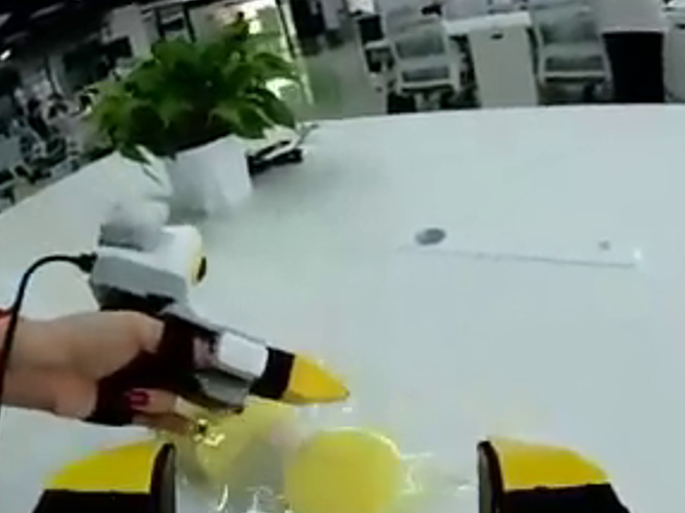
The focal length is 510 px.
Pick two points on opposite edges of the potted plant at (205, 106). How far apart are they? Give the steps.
True span: about 26.5 cm
Edge pixels: (161, 156), (261, 43)
Span in the image = sqrt((261 - 161)^2 + (156 - 43)^2) = 151 px
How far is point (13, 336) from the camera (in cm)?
25.0
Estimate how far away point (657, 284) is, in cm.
40.1
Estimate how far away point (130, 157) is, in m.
0.945
